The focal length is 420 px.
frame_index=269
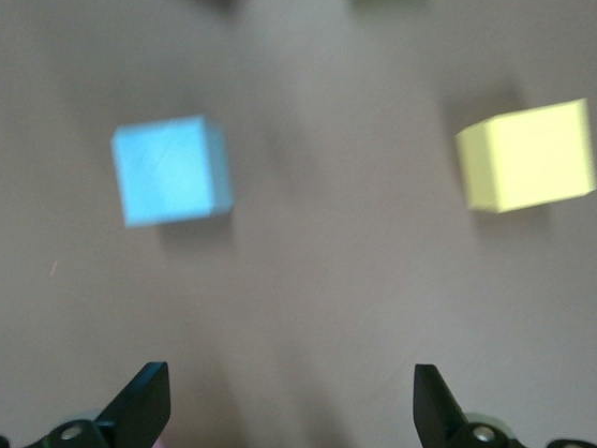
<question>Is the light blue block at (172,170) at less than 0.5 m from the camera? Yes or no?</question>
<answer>yes</answer>
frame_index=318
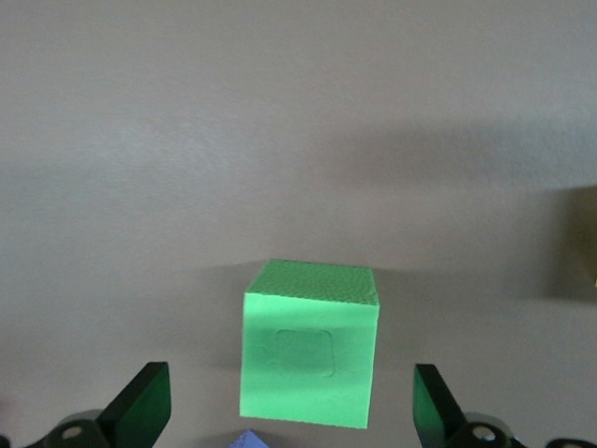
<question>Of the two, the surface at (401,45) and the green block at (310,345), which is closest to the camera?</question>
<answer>the green block at (310,345)</answer>
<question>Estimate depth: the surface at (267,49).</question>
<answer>0.225 m</answer>
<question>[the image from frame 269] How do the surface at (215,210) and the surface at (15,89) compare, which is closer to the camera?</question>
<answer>the surface at (215,210)</answer>
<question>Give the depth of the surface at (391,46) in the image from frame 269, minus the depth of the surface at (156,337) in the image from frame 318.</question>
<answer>0.064 m</answer>
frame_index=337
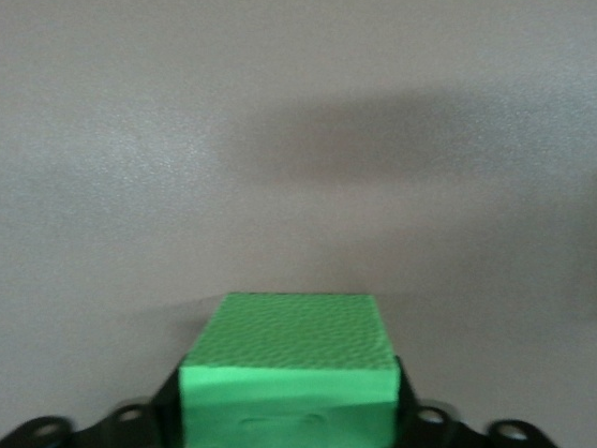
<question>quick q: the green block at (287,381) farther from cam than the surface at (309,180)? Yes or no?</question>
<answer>no</answer>
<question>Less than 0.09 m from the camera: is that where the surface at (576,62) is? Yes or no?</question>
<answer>no</answer>
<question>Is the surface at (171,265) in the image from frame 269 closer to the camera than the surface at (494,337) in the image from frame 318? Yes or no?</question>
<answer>no</answer>
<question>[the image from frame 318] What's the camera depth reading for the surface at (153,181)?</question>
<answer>0.243 m</answer>
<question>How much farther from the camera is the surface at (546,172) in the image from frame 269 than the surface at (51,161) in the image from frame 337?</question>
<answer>0.096 m</answer>
